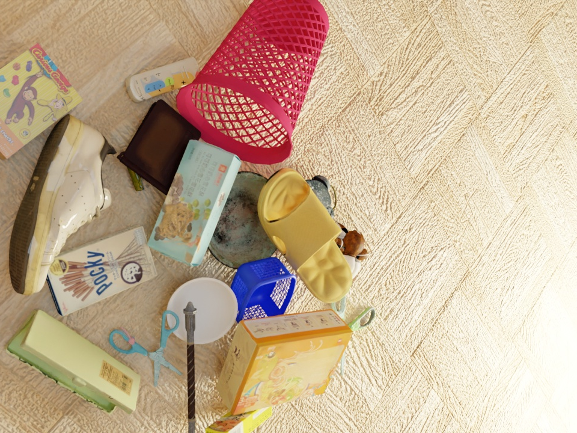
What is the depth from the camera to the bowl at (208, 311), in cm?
86.1
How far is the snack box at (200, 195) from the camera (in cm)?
81.6
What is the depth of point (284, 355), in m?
0.869
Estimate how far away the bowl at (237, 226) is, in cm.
89.6
